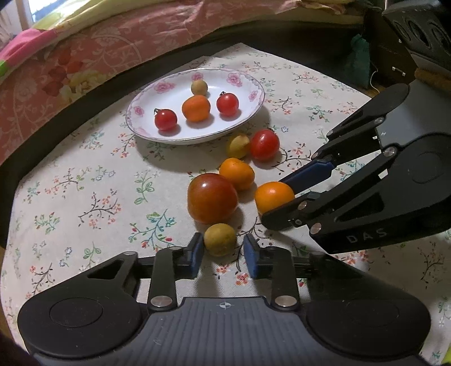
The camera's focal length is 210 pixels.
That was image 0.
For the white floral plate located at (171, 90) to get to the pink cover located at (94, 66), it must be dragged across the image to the left.
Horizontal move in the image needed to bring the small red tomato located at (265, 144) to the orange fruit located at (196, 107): left.
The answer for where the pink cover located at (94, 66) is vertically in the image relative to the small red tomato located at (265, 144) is up.
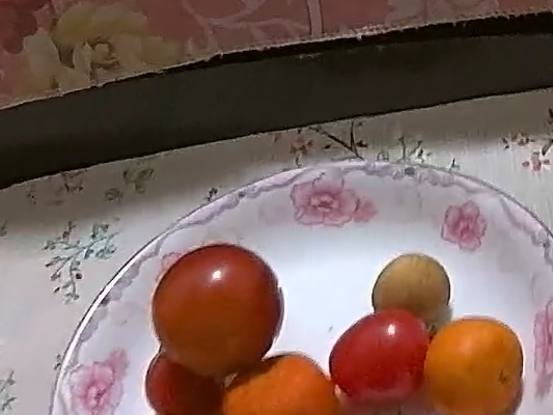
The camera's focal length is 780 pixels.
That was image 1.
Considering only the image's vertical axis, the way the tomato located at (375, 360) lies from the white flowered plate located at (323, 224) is down.
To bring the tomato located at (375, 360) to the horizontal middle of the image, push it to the left.
